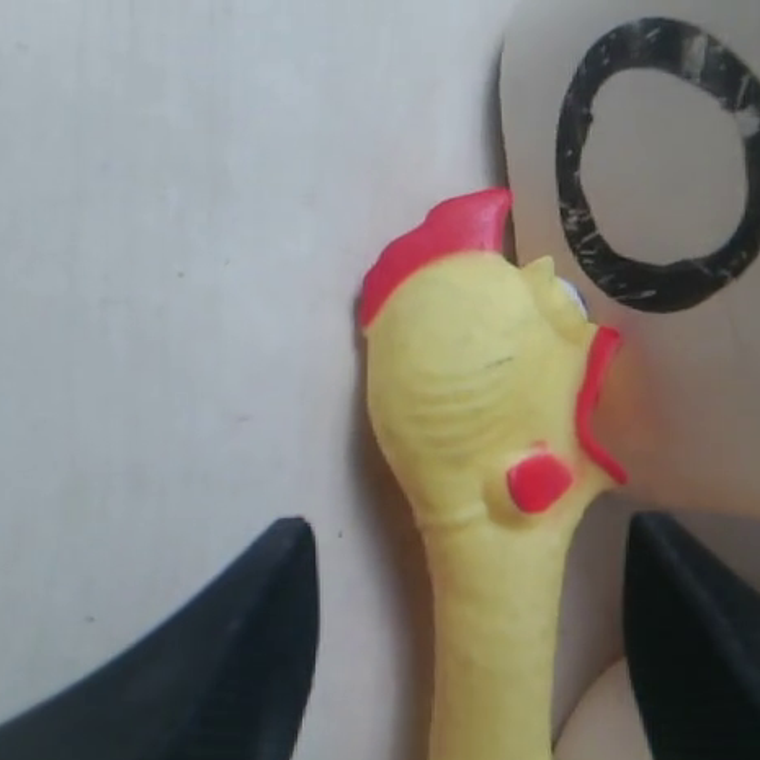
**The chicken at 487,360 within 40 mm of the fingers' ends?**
No

